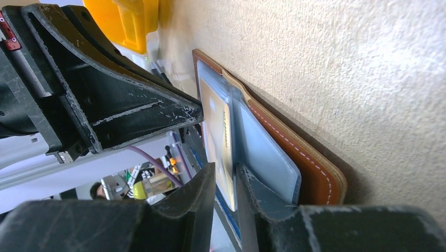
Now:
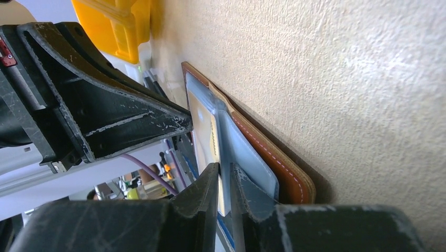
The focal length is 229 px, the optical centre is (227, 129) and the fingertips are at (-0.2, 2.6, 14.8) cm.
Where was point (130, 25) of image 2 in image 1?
[139, 11]
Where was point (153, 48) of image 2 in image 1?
[161, 38]
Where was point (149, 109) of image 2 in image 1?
[158, 99]
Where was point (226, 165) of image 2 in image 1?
[238, 160]
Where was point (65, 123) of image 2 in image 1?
[72, 112]
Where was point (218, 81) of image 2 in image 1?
[233, 67]
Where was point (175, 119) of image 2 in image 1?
[186, 110]
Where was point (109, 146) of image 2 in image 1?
[117, 137]
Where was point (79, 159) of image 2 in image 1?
[86, 150]
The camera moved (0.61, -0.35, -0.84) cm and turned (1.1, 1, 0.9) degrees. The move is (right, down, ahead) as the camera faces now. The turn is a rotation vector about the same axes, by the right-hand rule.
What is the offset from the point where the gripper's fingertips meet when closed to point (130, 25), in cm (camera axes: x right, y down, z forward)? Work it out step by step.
Same point in image 1: (139, 11)
Lens distortion: small
With the camera's turn undone = (139, 11) rotated by (-1.1, -1, -0.9) degrees = (133, 17)
Shift in y = 17 - 25 = -8 px, too small to triangulate
Depth ≈ 22.1 cm
Right of the camera = (x - centre x) × depth / focal length = (130 - 227) × 22.1 / 229 = -9.4 cm
Down from the camera = (y - centre y) × depth / focal length = (25 - 129) × 22.1 / 229 = -10.0 cm
From the fingertips = (right, down, depth) - fingertips = (-9.4, -10.0, 22.1) - (-0.2, 2.6, 14.8) = (-9.2, -12.6, 7.3) cm
If I closed now, would that point be between the fingertips? no
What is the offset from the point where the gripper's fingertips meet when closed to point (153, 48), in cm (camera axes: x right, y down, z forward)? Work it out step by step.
Same point in image 1: (161, 38)
Lens distortion: small
With the camera's turn undone = (161, 38) rotated by (-1.1, -1, -0.9) degrees = (156, 44)
Shift in y = 44 - 48 = -4 px, too small to triangulate
Depth ≈ 32.7 cm
Right of the camera = (x - centre x) × depth / focal length = (153 - 227) × 32.7 / 229 = -10.6 cm
Down from the camera = (y - centre y) × depth / focal length = (48 - 129) × 32.7 / 229 = -11.6 cm
From the fingertips = (right, down, depth) - fingertips = (-10.6, -11.6, 32.7) - (-0.2, 2.6, 14.8) = (-10.4, -14.2, 17.9) cm
If I closed now, would that point be between the fingertips? no
